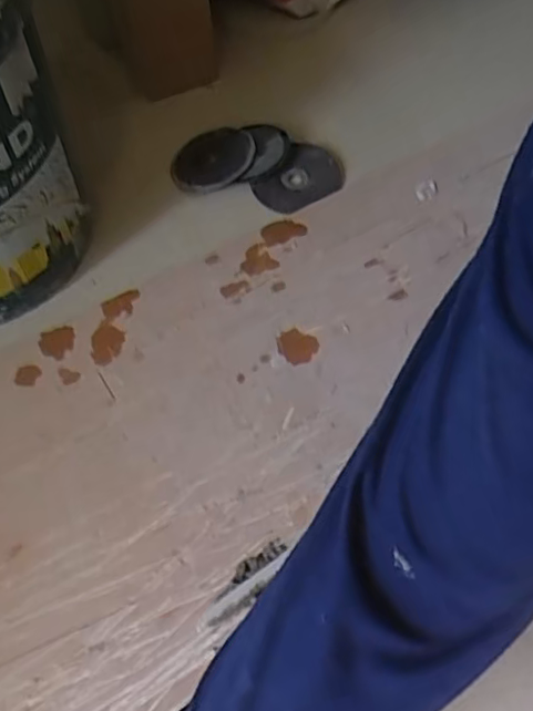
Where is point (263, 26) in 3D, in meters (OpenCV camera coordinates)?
(-0.004, -0.448, 0.909)

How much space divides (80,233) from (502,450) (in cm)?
57.6

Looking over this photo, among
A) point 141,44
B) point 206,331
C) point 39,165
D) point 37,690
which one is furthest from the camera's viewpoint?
point 141,44

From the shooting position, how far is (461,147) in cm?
79.6

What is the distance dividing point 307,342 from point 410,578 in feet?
1.296

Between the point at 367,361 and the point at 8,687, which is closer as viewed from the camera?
the point at 8,687

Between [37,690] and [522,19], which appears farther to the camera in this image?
[522,19]

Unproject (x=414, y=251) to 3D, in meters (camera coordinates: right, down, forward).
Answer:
(0.158, -0.110, 0.713)

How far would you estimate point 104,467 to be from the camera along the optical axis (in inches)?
23.81

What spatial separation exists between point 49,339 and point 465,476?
1.714 ft

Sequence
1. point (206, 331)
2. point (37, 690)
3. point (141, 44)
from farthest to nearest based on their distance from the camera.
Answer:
point (141, 44) → point (206, 331) → point (37, 690)

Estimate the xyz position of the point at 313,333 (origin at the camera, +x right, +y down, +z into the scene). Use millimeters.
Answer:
(46, -21, 664)

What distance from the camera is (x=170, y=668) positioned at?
0.517 metres

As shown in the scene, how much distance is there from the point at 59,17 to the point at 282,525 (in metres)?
0.754

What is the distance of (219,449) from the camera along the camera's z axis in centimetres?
60.7

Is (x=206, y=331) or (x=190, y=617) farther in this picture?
(x=206, y=331)

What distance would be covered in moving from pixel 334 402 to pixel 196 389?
0.129m

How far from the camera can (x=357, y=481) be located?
0.939 feet

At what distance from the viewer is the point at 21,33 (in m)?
0.523

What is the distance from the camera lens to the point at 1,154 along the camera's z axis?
1.827 feet

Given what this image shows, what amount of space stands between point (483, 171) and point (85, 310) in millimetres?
476

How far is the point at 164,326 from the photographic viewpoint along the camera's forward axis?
0.675 meters

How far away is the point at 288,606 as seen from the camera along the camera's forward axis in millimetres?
298
